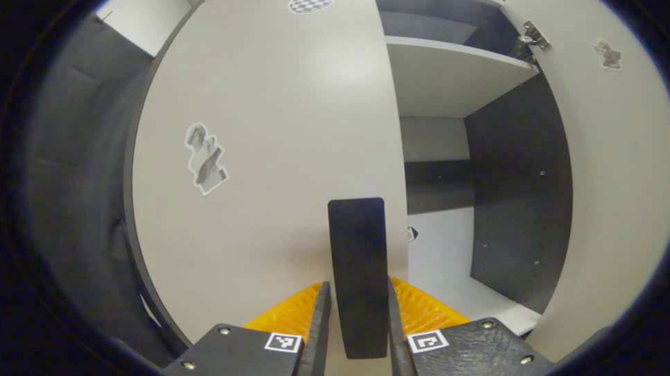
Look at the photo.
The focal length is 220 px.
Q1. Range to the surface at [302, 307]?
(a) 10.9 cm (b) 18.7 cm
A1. a

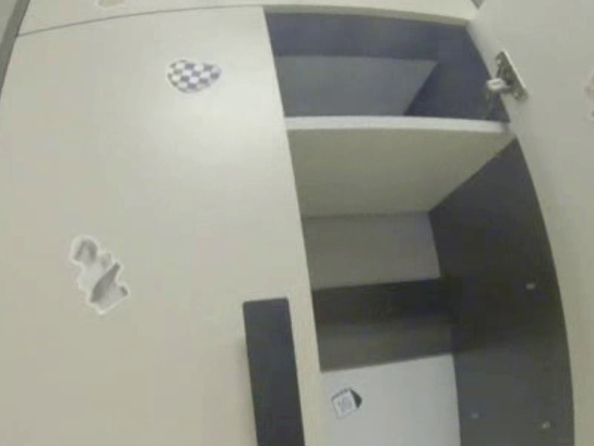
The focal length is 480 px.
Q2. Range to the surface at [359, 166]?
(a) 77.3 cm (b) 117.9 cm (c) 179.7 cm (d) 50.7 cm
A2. d

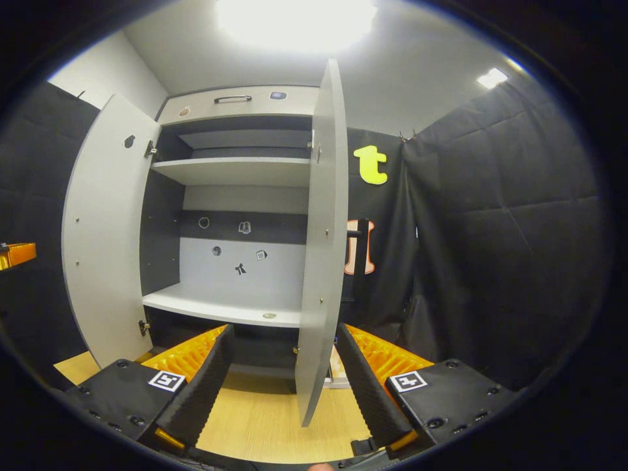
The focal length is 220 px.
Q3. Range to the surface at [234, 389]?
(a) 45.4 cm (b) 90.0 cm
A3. a

